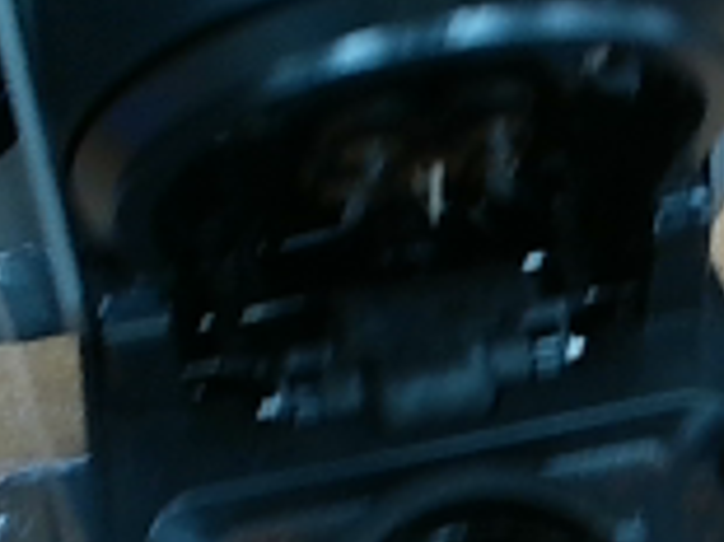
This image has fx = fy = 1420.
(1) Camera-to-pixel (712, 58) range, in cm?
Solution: 18.9 cm.
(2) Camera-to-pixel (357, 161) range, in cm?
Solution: 20.3 cm.
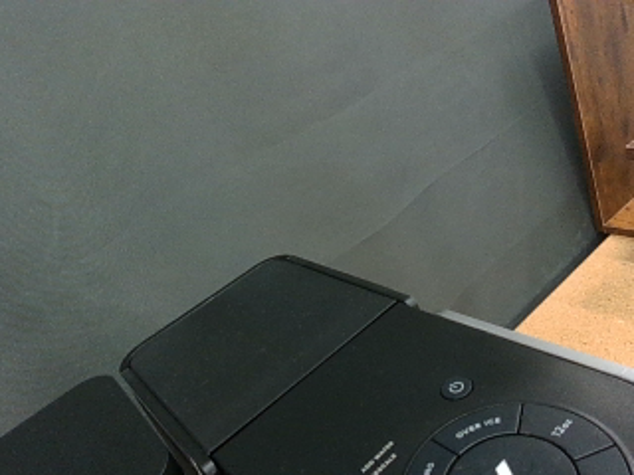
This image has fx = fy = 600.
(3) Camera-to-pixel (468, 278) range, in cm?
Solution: 70.6 cm.
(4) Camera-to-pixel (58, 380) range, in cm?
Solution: 45.8 cm.
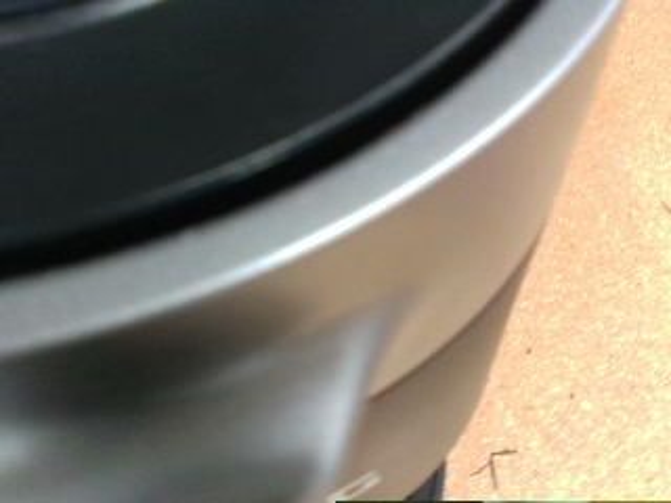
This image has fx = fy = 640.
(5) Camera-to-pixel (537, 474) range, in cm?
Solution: 32.2 cm.
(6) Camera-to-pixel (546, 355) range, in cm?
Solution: 35.2 cm.
